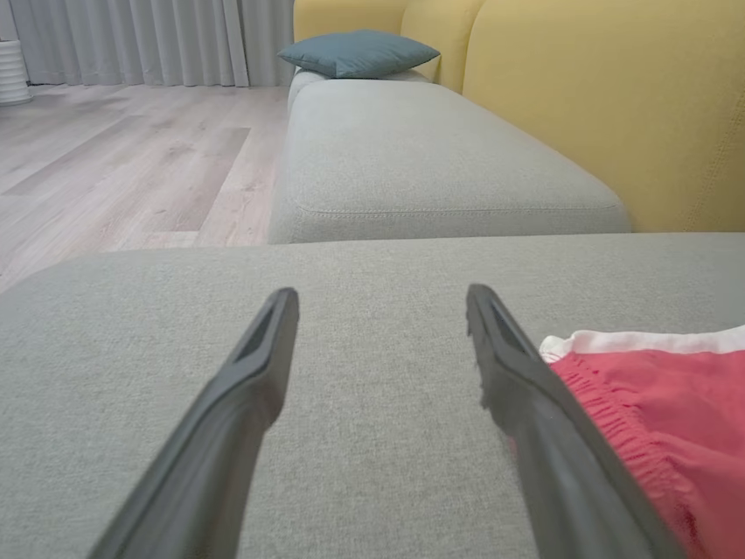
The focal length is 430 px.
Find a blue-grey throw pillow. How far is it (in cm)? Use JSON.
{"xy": [357, 52], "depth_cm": 156.6}
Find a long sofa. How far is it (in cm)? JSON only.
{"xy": [693, 87], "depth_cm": 59.3}
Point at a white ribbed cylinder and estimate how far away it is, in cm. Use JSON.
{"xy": [4, 70], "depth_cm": 248.7}
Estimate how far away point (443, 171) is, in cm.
67.0
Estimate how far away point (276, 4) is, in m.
3.221
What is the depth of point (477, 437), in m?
0.227
